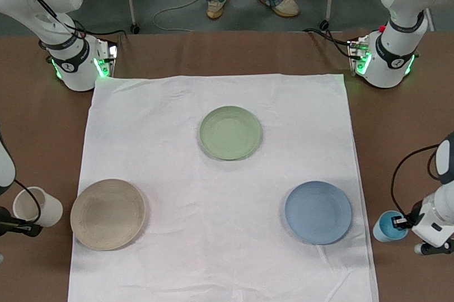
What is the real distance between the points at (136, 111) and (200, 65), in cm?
28.4
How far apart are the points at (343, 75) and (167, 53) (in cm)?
63.5
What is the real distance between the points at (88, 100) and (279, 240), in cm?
81.7
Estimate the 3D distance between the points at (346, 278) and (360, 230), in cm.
14.9
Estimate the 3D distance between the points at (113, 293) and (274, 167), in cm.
61.0
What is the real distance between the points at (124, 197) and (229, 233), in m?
0.343
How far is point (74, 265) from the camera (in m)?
1.067
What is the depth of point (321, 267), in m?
1.054
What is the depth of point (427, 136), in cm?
120.2
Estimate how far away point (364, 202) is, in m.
1.124
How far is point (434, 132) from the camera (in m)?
1.207
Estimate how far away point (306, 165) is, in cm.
117.7
